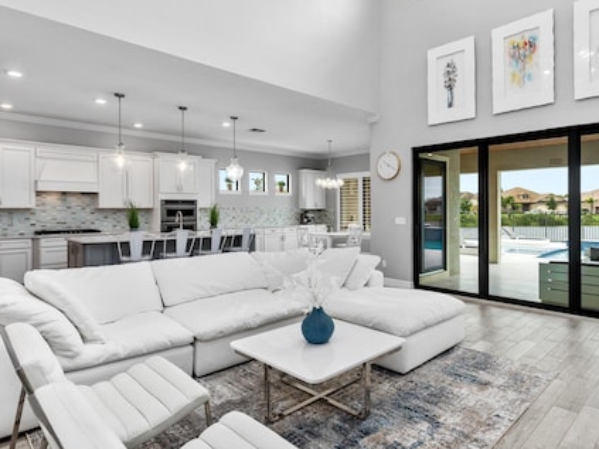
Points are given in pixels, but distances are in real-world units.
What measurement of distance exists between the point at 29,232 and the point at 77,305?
5104mm

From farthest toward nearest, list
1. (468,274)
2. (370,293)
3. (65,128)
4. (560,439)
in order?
(65,128)
(468,274)
(370,293)
(560,439)

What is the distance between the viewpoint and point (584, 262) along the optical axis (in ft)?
14.0

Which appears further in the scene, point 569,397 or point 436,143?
point 436,143

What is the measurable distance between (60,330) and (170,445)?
3.11ft

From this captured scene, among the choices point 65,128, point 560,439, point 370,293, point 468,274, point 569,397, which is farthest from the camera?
point 65,128

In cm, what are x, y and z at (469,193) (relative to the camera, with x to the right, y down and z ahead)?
(241, -44, 535)

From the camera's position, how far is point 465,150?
17.5 ft

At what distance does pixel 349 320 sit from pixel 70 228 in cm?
591

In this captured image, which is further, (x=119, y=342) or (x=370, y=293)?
(x=370, y=293)

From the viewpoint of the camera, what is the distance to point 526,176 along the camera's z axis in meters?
4.77

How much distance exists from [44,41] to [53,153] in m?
3.58

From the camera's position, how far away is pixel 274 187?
34.3 ft

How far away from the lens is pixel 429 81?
5483 millimetres

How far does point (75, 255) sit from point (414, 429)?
5084 mm

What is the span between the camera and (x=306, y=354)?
249 centimetres

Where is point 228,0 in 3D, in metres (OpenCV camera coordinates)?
(-0.73, -2.42, 4.30)

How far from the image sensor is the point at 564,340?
359cm

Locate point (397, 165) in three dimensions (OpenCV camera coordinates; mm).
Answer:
(1541, -930, 6012)

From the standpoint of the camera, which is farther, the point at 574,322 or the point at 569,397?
the point at 574,322

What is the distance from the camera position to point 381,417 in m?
2.48

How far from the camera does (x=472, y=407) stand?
8.27 ft

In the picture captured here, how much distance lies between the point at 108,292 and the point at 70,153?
4633 mm
